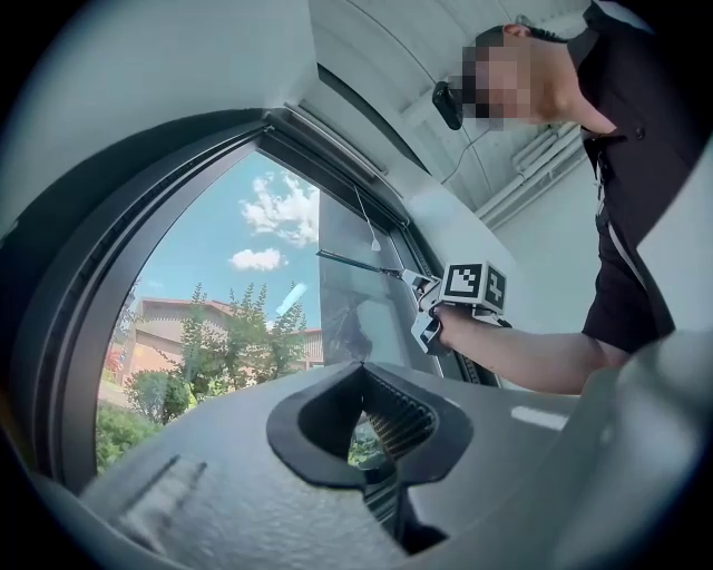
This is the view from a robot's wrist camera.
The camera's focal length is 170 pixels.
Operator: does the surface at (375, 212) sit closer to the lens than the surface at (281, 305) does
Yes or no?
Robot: no
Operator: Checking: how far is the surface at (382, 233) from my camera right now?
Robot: 78.1 centimetres
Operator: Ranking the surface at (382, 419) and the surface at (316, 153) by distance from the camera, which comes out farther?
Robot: the surface at (316, 153)
